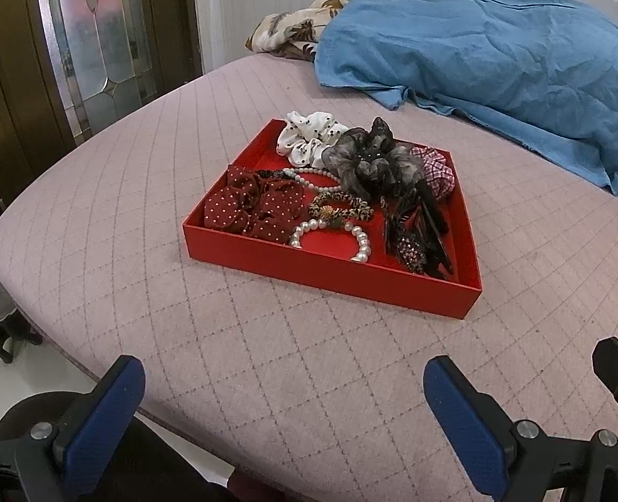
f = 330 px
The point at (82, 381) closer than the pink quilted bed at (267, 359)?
No
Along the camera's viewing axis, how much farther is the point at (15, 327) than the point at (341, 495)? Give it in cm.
40.2
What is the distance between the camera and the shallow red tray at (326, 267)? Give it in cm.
24.3
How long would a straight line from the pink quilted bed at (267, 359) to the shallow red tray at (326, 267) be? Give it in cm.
7.9
